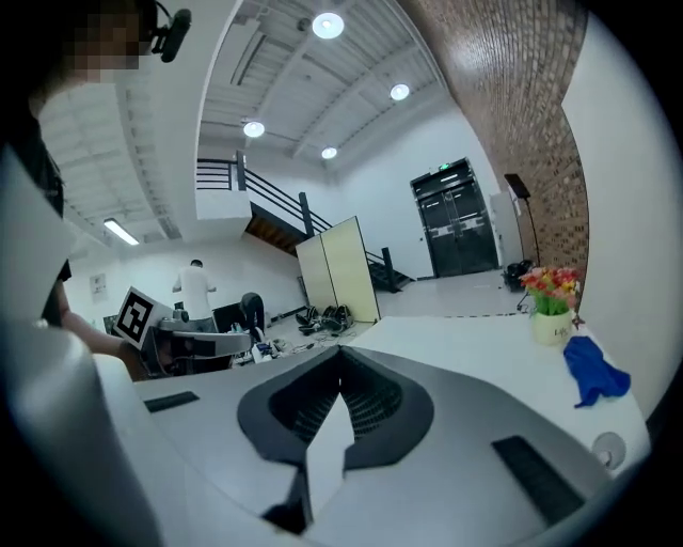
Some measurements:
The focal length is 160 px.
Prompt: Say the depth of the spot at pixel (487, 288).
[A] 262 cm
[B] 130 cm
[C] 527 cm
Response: A

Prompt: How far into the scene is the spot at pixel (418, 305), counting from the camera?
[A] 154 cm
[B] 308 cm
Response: B

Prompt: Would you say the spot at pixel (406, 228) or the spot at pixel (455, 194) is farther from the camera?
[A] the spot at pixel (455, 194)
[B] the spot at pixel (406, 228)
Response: B

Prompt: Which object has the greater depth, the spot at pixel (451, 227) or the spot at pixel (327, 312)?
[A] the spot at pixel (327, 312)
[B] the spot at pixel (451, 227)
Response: B

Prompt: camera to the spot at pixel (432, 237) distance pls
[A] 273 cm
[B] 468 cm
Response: B

